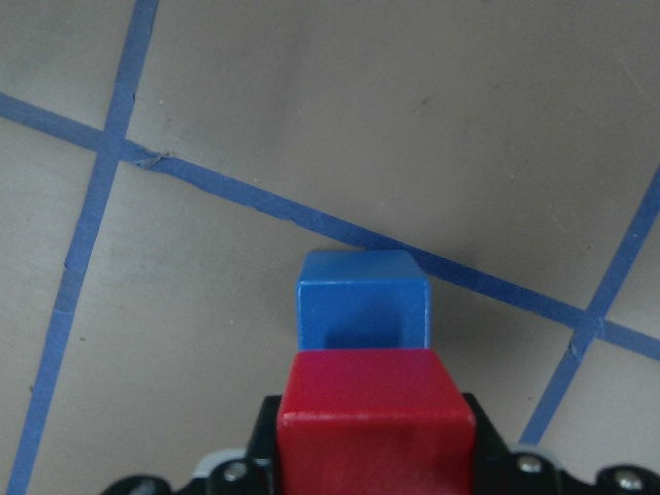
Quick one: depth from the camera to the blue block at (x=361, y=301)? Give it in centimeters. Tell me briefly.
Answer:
The depth is 17.4 centimeters.
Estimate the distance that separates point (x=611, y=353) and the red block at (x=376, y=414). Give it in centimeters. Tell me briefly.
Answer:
Somewhere around 16.1 centimeters.
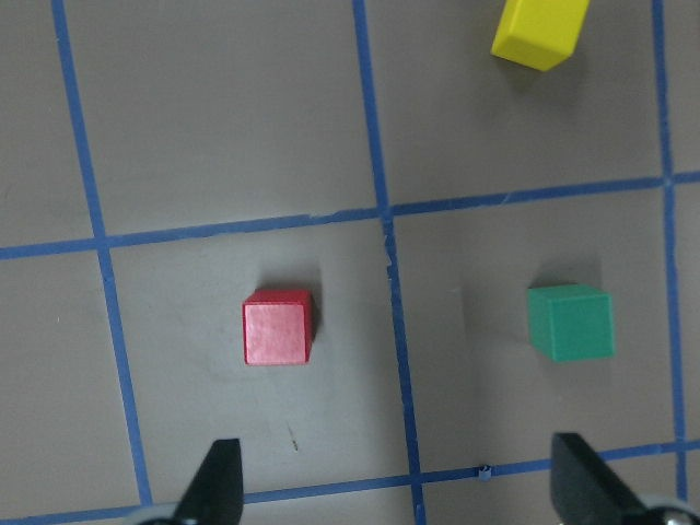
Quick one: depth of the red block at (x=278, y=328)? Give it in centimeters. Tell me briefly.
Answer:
The depth is 36.8 centimeters.
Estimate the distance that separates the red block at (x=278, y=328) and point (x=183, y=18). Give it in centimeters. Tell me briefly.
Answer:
Somewhere around 24.4 centimeters.
